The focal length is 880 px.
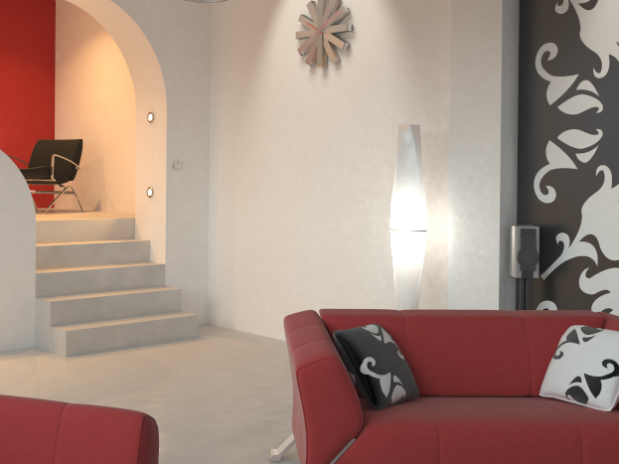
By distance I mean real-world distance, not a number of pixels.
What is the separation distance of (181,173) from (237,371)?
7.72ft

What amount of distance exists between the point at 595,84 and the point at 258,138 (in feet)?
10.3

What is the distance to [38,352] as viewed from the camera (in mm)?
6923

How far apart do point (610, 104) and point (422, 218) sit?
1.39 metres

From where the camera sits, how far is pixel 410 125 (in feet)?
19.9

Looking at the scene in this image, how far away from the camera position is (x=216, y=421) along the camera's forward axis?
5.12 meters

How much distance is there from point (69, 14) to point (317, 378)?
7.67m

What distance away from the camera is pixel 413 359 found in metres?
4.37

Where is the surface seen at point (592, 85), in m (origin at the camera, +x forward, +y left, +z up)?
(5.57, -1.76, 0.91)

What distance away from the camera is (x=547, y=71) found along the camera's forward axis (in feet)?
19.0

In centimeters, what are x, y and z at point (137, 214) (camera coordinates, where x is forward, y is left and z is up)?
(830, 164, 17)

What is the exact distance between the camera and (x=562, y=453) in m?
3.78

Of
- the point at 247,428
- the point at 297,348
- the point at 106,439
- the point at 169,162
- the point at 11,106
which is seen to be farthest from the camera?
the point at 11,106

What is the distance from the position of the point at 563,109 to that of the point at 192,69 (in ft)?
12.1

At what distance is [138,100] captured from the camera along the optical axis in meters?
8.22

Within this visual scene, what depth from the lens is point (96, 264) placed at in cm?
777

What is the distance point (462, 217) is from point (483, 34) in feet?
4.03

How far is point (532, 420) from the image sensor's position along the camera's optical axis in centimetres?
385

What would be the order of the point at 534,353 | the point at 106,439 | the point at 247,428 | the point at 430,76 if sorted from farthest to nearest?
the point at 430,76, the point at 247,428, the point at 534,353, the point at 106,439

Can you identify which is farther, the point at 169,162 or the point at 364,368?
the point at 169,162

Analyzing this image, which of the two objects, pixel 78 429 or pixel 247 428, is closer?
pixel 78 429

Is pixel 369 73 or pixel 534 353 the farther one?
pixel 369 73

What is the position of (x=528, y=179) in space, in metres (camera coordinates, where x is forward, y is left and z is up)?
(5.92, -1.44, 0.35)
